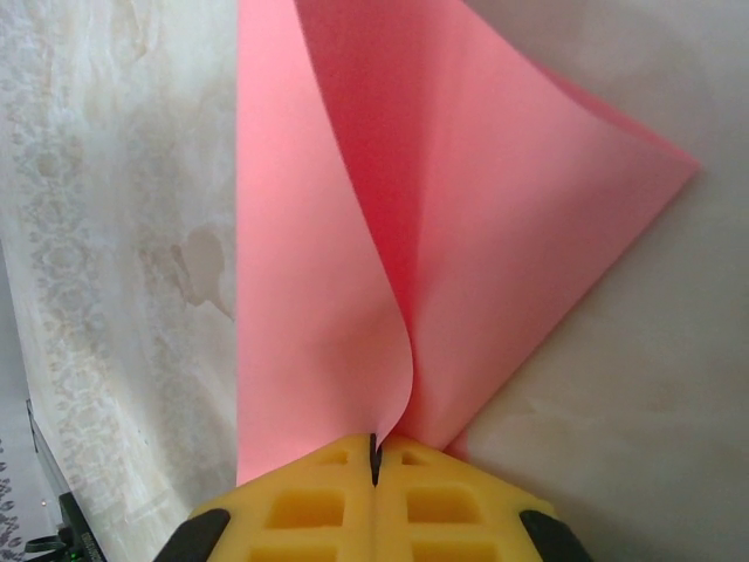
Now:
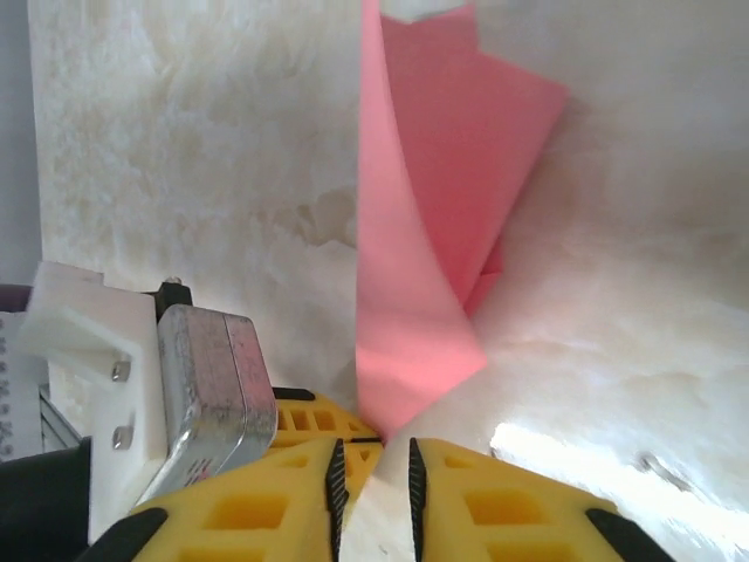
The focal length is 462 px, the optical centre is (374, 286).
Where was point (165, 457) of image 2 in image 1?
out of view
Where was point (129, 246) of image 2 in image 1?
[54, 270]
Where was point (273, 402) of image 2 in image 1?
moved
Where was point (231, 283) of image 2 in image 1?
[129, 334]
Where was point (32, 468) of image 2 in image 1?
moved
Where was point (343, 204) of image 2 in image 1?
[212, 250]
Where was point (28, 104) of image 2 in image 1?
out of view
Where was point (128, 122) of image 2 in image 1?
[31, 121]
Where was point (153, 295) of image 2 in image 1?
moved
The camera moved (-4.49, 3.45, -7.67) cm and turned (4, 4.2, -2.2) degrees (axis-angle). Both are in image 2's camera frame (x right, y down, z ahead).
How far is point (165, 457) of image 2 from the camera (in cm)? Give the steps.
In image 1: out of view, so can't triangulate
Depth by eye ~ 10.3 cm
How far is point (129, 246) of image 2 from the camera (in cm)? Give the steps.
In image 1: (54, 270)
Lens distortion: small
Corrected for the turn = (54, 270) rotated by (-4, -4.2, 2.2) degrees = (2, 289)
Parallax in x = 2 - 129 = -127 px
Pixels from centre = 2 - 374 = -372 px
Depth = (focal length * move right - pixels from centre * move ahead) / parallax = (462 * (-4.49) - (-372) * (-7.67)) / (-127) = (-2074.38 - 2853.24) / (-127) = -4927.62 / (-127) = 38.8 cm
